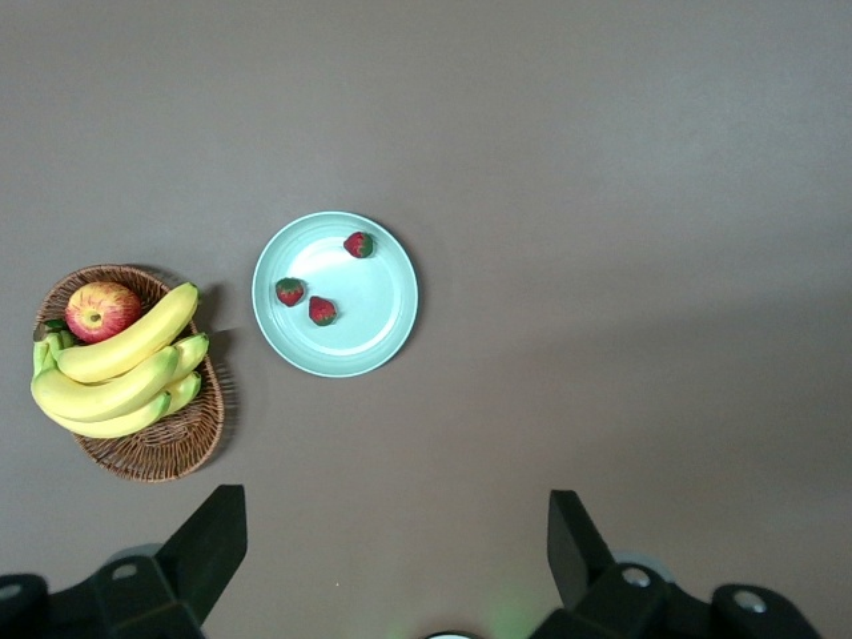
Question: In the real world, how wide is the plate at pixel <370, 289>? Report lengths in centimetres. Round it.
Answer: 20 centimeters

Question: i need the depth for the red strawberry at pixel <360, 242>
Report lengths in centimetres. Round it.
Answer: 59 centimeters

